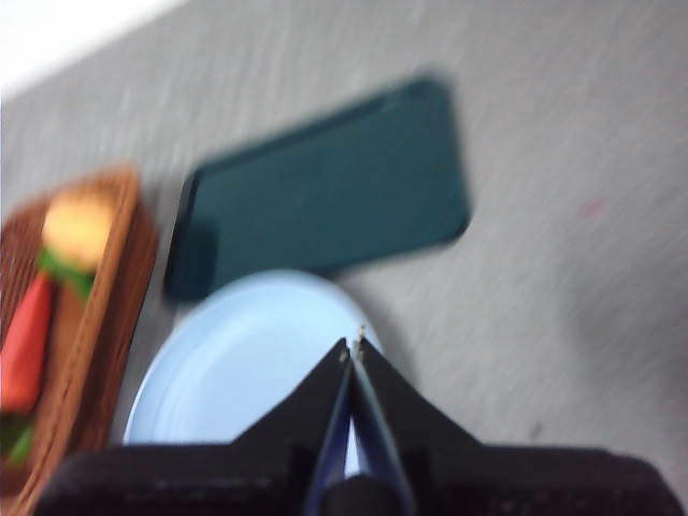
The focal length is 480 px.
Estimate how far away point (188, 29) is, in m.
0.653
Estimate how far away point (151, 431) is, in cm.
34.1
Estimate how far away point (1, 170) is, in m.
0.737
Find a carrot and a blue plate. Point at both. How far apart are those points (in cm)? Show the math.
Carrot: pixel (24, 339), depth ~ 44.3 cm
Blue plate: pixel (238, 367), depth ~ 35.3 cm
Gap across the image ~ 21.6 cm
Depth gap = 44.3 - 35.3 = 9.0 cm
Distance = sqrt(gap across the image**2 + depth gap**2) = sqrt(21.6**2 + 9.0**2) = 23.4 cm
